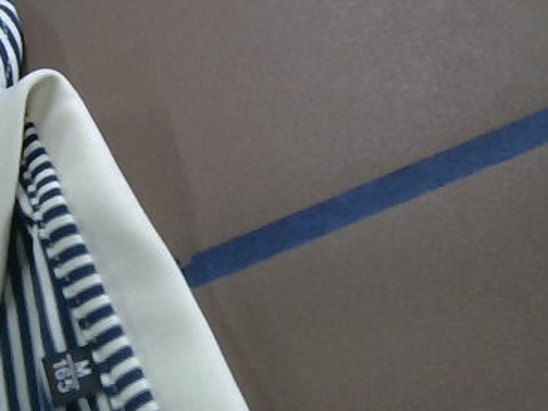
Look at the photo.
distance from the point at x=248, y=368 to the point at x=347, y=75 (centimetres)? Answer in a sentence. The straight-line distance between the point at x=248, y=368 and the point at x=347, y=75 is 9.4 cm.
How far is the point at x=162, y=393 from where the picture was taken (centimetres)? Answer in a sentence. The point at x=162, y=393 lies at roughly 18.1 cm from the camera.
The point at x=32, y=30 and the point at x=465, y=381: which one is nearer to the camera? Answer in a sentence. The nearer to the camera, of the point at x=32, y=30 and the point at x=465, y=381, is the point at x=465, y=381.
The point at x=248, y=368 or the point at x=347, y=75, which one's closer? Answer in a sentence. Measured from the camera, the closer of the point at x=347, y=75 and the point at x=248, y=368 is the point at x=248, y=368.
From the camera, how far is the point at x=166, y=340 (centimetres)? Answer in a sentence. The point at x=166, y=340 lies at roughly 18.8 cm from the camera.
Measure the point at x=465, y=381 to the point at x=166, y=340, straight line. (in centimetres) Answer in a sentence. From the point at x=465, y=381 to the point at x=166, y=340 it is 7.8 cm.
